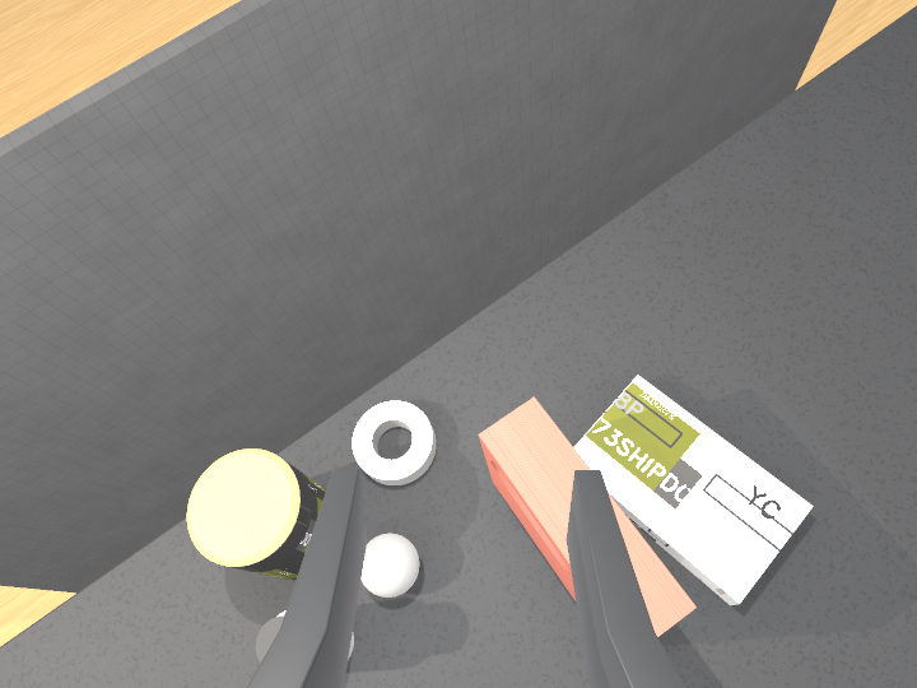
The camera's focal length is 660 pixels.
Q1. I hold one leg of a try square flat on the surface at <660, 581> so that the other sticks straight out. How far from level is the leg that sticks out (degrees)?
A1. 90 deg

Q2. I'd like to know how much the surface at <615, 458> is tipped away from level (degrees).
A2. 0 deg

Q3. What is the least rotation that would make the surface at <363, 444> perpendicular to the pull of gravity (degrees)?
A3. 0 deg

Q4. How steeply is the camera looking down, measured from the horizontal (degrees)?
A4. 65 deg

